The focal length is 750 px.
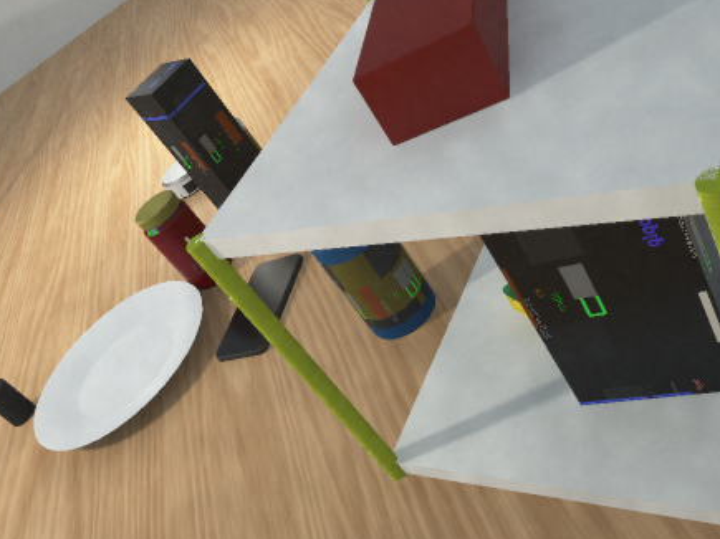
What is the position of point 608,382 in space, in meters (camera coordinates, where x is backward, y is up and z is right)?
(-0.475, -0.070, 0.154)

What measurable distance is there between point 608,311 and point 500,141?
149mm

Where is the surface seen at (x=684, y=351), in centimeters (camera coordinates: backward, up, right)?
(-43.8, -4.7, 18.5)

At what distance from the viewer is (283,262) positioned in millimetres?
842

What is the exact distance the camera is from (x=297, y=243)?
381mm

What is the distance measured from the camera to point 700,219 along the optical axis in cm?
42.6

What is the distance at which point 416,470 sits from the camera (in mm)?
541

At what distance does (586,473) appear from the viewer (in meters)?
0.463

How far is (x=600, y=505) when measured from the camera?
46.1cm

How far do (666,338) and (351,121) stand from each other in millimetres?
217

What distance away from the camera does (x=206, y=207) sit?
108.6cm

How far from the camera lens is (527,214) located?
29.7cm

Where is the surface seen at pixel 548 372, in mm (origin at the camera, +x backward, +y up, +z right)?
(-532, -72, 131)

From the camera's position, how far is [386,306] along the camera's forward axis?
0.638m
